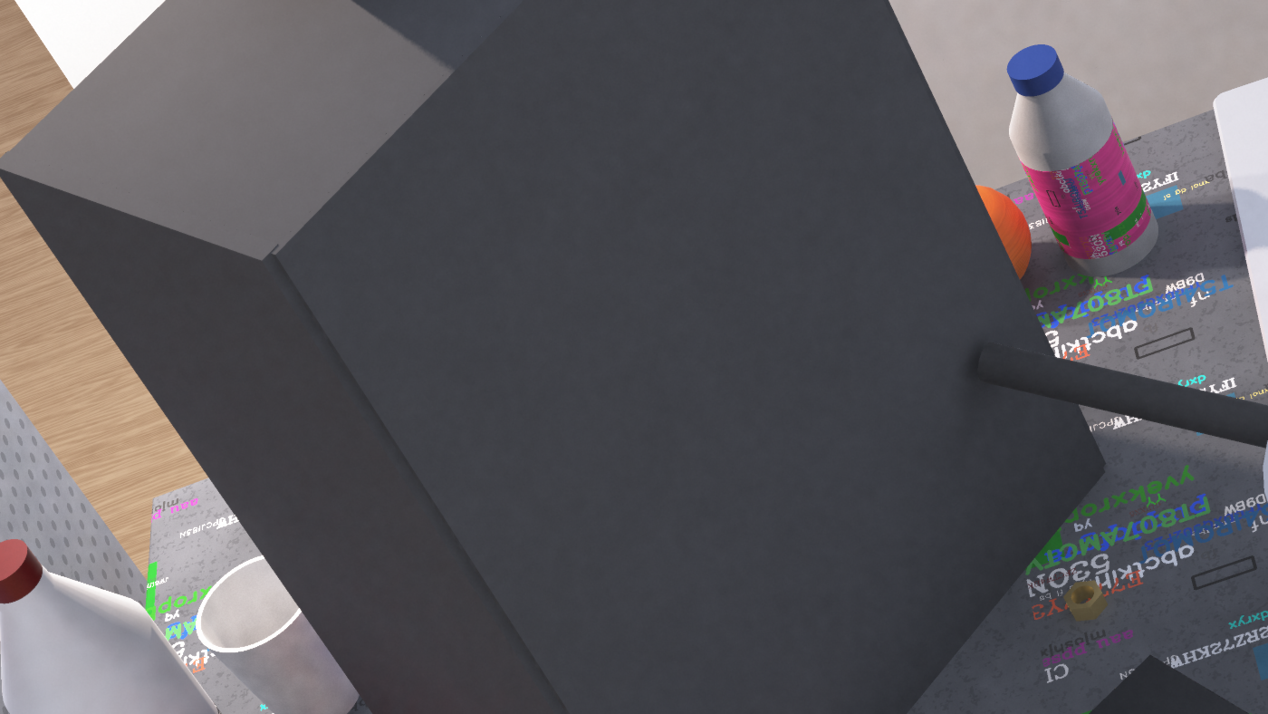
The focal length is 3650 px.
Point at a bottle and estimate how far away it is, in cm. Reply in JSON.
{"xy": [1078, 167], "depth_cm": 210.2}
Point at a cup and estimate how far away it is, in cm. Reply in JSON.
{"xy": [272, 643], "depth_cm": 209.3}
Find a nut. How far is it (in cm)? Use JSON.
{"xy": [1080, 595], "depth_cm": 197.4}
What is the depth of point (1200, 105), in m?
2.606
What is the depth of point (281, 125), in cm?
167.0
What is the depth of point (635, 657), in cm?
181.4
